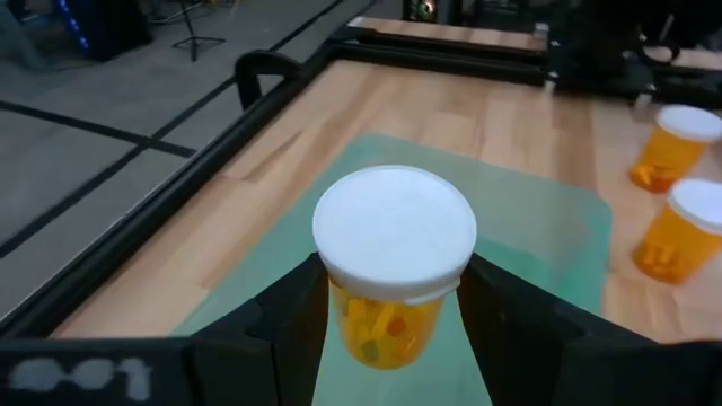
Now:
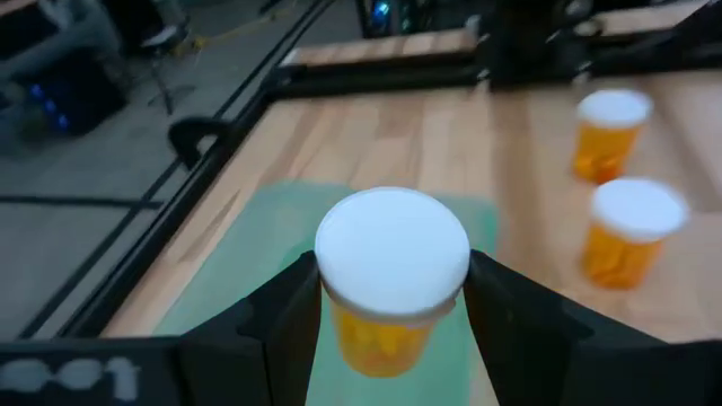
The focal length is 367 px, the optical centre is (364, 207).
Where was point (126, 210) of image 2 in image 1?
[135, 143]
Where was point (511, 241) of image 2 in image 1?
[568, 224]
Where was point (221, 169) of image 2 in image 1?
[283, 109]
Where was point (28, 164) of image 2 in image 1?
[41, 77]
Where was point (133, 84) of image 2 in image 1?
[162, 23]
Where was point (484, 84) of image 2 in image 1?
[549, 86]
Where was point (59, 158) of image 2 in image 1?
[73, 79]
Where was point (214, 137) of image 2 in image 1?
[280, 77]
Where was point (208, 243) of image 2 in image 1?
[270, 170]
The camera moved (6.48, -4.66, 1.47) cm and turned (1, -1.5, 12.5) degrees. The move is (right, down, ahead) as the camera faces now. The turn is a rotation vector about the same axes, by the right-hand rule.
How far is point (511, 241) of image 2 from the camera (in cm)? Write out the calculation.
Same point in image 1: (568, 224)
Lens distortion: small
Corrected for the turn = (568, 224) rotated by (-1, 1.5, -12.5) degrees = (580, 184)
Disparity in x = 580 − 511 = 69 px
Pixels from centre = 580 − 364 = 216 px
Depth = (focal length × move right − pixels from centre × move ahead) / disparity = (367 × 6.48 − 216 × 1.47) / 69 = (2378.16 − 317.52) / 69 = 2060.64 / 69 = 29.9 cm
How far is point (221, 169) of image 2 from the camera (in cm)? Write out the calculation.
Same point in image 1: (283, 109)
Lens distortion: small
Corrected for the turn = (283, 109) rotated by (-1, 1.5, -12.5) degrees = (275, 135)
Disparity in x = 275 − 221 = 54 px
Pixels from centre = 275 − 364 = -89 px
Depth = (focal length × move right − pixels from centre × move ahead) / disparity = (367 × 6.48 − (-89) × 1.47) / 54 = (2378.16 − (-130.83)) / 54 = 2508.99 / 54 = 46.5 cm
